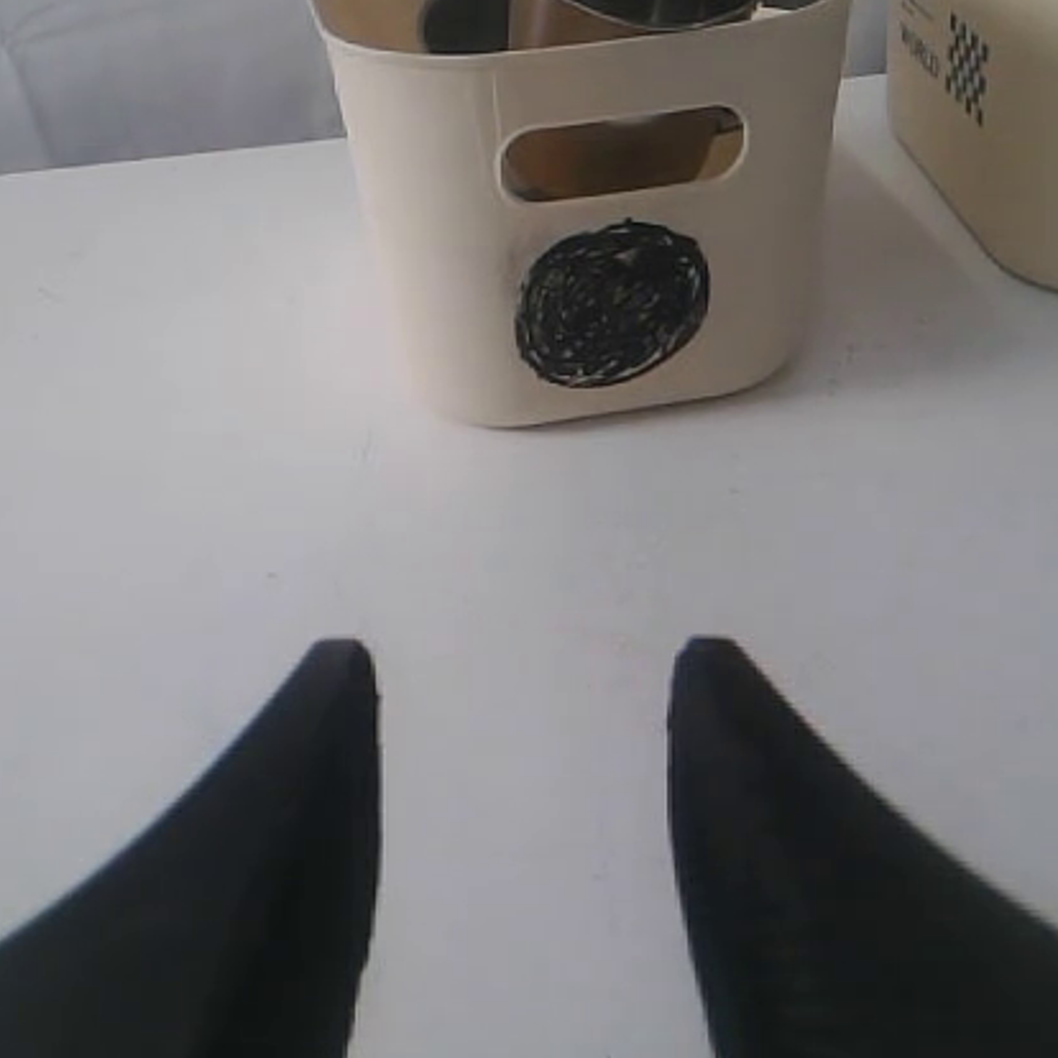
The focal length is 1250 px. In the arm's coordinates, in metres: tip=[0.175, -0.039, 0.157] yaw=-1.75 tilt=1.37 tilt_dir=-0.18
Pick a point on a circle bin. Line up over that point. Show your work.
Circle bin: at (435, 221)
Going straight down, the gripper lands: below the image
Error right in the image ≈ -0.028 m
Error up in the image ≈ 0.323 m
Image right, in the arm's axes = (cos(yaw), sin(yaw)) = (cos(-1.75), sin(-1.75)) = (-0.178, -0.984)
Image up, in the arm's axes = (-sin(yaw), cos(yaw)) = (0.984, -0.178)
Move = error right × image right + error up × image up = -0.028 × (-0.178, -0.984) + 0.323 × (0.984, -0.178) = (0.323, -0.030) m
New position = tip + move = (0.175, -0.039) + (0.323, -0.030) = (0.498, -0.069) m
Length of the move = √(0.323² + (-0.030)²) = 0.324 m
Lined up before the move (within 0.02 m)? 0.324 ≥ 0.02, so no
